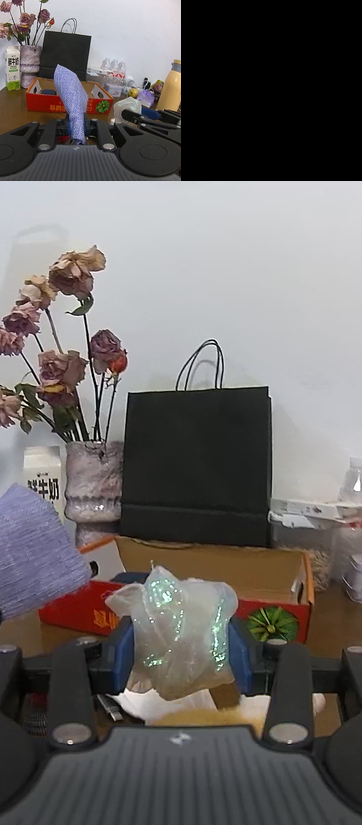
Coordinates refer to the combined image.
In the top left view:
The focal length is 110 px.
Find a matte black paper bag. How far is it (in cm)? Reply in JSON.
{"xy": [65, 54], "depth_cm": 55.8}
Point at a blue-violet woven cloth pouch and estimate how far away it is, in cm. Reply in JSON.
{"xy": [71, 98], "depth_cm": 13.1}
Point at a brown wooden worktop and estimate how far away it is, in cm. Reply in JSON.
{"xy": [1, 110], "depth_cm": 33.1}
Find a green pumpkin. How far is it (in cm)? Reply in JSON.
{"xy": [103, 106], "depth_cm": 41.3}
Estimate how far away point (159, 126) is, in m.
0.111
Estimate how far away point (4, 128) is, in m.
0.255
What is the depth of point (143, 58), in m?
0.748
